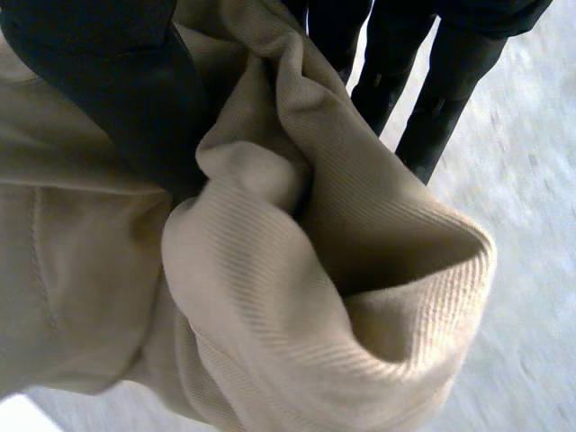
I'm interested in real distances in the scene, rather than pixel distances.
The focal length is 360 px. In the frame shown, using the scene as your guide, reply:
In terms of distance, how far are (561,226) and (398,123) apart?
35.0 cm

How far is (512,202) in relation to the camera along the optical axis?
2.020 ft

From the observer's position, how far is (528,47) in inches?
26.19

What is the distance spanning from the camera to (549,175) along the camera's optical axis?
636 millimetres

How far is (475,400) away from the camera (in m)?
0.560

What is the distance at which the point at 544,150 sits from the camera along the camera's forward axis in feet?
2.106

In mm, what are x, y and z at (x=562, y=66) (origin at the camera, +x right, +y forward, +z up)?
(531, 673, 282)

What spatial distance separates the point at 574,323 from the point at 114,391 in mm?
744

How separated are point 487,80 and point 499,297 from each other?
386mm

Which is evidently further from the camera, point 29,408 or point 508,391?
point 508,391

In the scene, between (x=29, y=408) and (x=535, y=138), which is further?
(x=535, y=138)

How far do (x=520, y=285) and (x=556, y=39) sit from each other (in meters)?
0.484

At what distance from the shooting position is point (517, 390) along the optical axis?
574 millimetres

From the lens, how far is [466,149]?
2.010 feet

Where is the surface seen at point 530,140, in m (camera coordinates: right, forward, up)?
(0.447, 0.639, 0.132)

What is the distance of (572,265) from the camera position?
2.037ft

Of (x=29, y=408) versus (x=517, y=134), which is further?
(x=517, y=134)

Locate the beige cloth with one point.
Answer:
(315,271)
